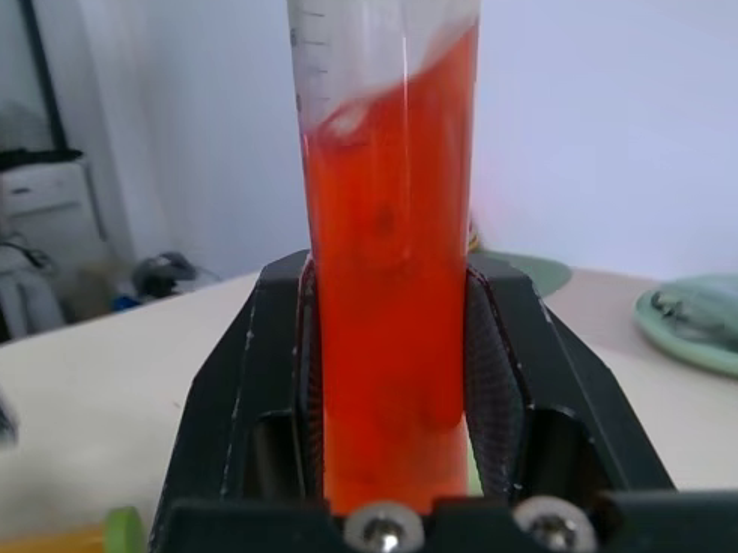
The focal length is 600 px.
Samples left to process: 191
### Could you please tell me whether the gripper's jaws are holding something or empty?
Holding something

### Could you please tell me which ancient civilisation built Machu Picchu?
The Inca

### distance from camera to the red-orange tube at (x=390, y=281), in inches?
3.2 inches

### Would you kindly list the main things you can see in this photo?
There is a clear cylinder with red-orange contents, a black gripper, a pale tabletop, green dish-like items, and an orange object with a green end.

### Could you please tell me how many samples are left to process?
There are 191 samples left to process.

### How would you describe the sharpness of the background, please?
Rather blurry

